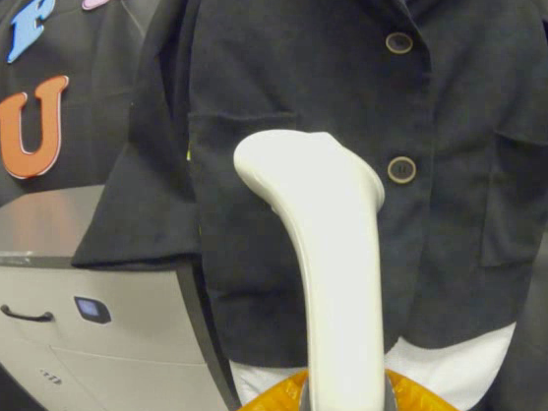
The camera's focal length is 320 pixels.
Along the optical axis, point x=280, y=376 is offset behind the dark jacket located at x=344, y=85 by 0.047m.
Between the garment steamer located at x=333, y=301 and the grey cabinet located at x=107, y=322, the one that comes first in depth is the garment steamer.
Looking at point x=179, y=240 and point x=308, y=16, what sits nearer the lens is point x=308, y=16.
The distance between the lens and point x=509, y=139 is 0.220m.
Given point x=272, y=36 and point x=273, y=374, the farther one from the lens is point x=273, y=374.
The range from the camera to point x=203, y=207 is 0.230m.
